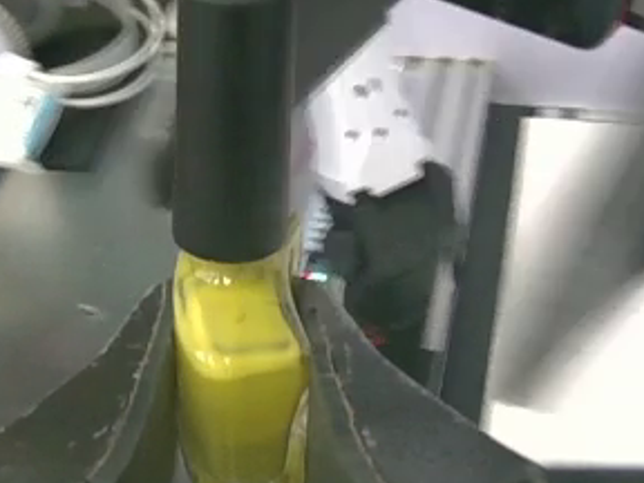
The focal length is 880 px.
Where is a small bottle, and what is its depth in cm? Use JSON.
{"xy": [242, 370], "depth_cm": 10.9}
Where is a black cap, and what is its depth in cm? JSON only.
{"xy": [233, 12], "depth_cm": 10.0}
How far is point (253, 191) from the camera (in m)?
0.109
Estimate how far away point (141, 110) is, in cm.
87.9
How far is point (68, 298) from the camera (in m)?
0.722
